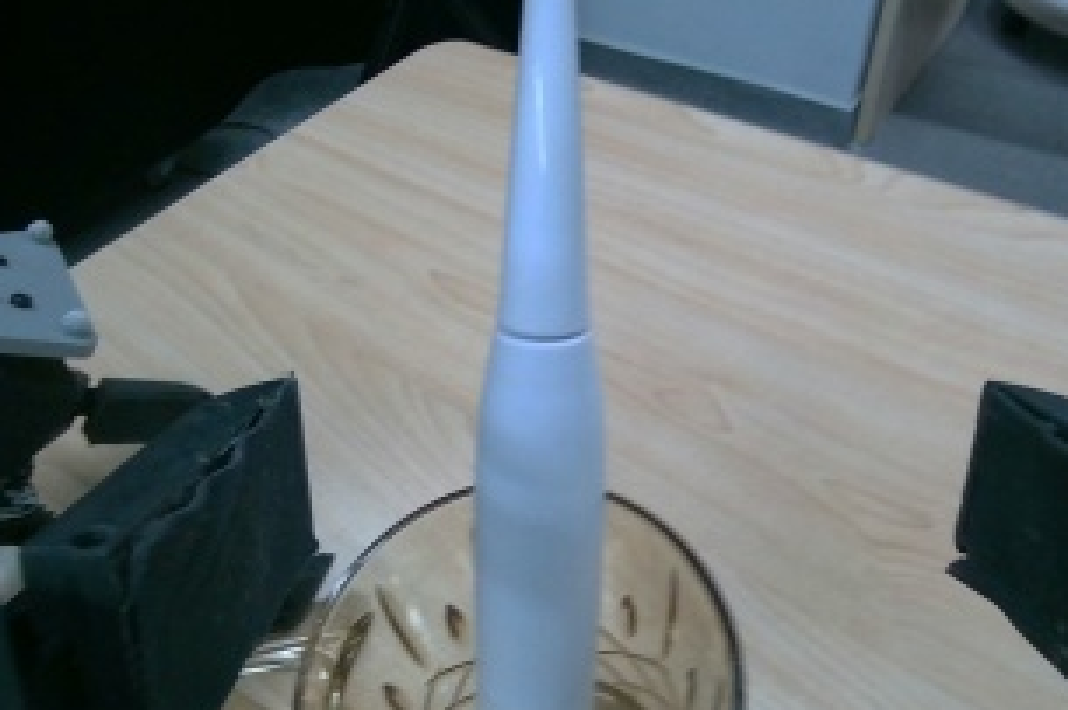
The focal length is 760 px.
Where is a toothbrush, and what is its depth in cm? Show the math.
Pixel: (537, 459)
Opposite edges: (488, 363), (597, 363)
Apparent size = 597 - 488 = 109 px
Real size ≈ 1.8 cm
Distance from the camera = focal length * real size / apparent size = 760 * 1.8 / 109 = 12.6 cm
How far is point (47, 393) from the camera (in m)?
0.18
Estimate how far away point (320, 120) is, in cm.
45.1
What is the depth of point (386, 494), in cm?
27.7
